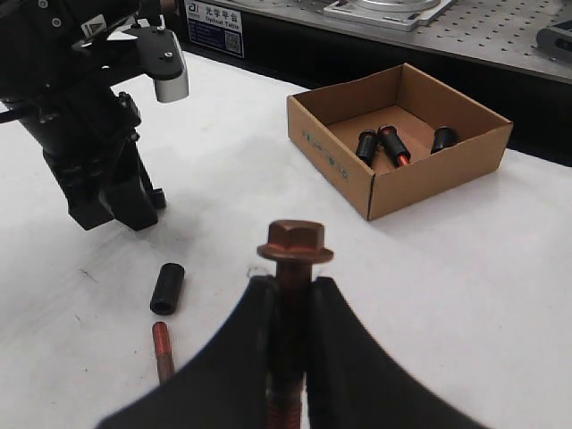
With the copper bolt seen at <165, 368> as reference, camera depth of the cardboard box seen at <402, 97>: farther.
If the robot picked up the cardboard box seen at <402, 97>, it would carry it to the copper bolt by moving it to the left in the frame.
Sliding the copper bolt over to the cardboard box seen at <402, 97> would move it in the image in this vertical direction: up.
